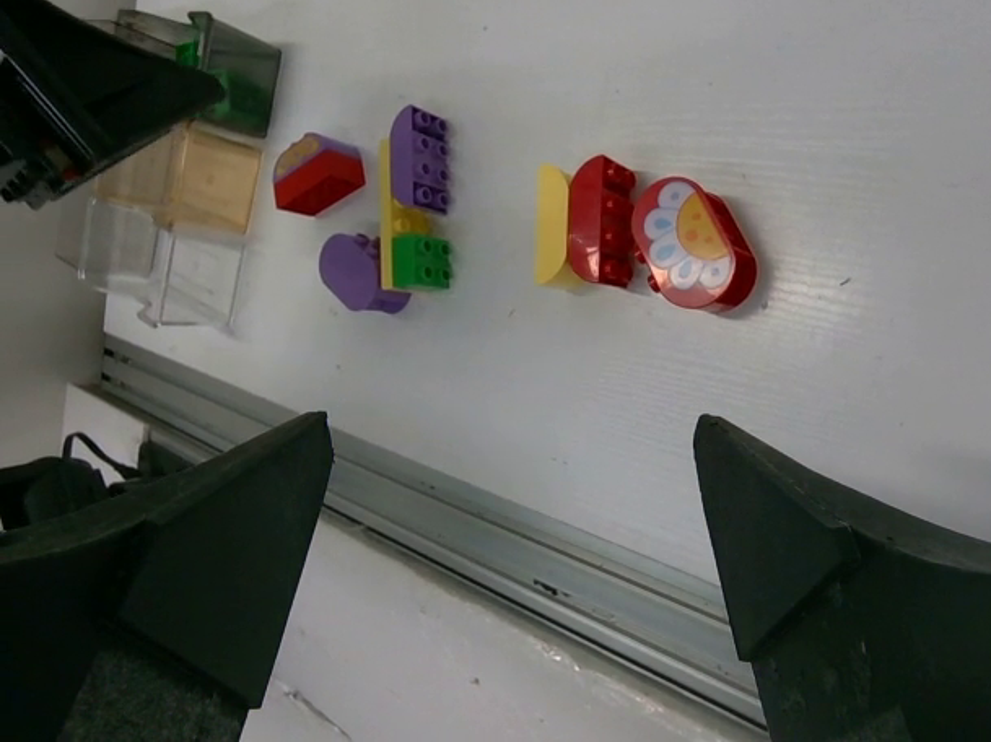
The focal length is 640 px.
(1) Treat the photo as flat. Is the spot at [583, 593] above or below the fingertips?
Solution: The spot at [583, 593] appears below the fingertips in the photo.
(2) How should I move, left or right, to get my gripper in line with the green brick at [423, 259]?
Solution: Left, as far as I can tell.
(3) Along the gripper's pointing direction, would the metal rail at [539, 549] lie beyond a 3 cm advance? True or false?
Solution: True
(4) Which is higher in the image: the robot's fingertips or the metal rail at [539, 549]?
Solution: The robot's fingertips are higher in the image.
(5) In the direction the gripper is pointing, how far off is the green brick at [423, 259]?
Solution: 21.0 cm or so.
